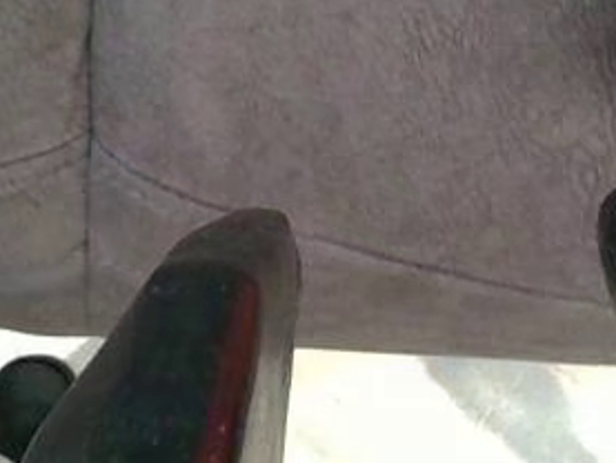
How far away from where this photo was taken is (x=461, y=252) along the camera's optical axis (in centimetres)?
24.7

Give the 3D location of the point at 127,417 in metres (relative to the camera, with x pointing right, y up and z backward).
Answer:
(-0.012, -0.013, -0.061)

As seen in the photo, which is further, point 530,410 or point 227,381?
point 530,410

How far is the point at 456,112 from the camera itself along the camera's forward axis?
23.2 cm

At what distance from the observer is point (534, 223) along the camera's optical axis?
24.3 centimetres

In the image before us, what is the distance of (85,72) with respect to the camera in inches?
9.26

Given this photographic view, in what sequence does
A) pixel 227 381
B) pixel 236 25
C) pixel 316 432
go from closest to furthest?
pixel 227 381 < pixel 236 25 < pixel 316 432

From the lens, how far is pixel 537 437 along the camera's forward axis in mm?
691

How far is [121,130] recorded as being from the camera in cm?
23.7

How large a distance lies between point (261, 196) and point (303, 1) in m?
0.052

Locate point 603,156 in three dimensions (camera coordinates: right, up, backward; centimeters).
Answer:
(7.7, 1.9, -23.5)

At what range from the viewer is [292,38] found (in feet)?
0.754

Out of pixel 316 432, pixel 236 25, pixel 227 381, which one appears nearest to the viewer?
pixel 227 381

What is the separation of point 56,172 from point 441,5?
0.109 meters

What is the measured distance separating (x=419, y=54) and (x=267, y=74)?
39mm

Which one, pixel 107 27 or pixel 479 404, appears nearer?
pixel 107 27

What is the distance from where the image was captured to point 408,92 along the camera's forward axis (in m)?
0.231

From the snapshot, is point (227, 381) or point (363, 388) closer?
point (227, 381)

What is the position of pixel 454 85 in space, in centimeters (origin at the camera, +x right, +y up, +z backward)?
(3.8, 3.7, -23.0)

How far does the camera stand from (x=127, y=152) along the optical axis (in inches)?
9.37

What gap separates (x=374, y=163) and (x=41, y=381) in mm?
438

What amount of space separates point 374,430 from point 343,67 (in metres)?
0.483

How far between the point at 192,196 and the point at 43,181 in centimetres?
4.0
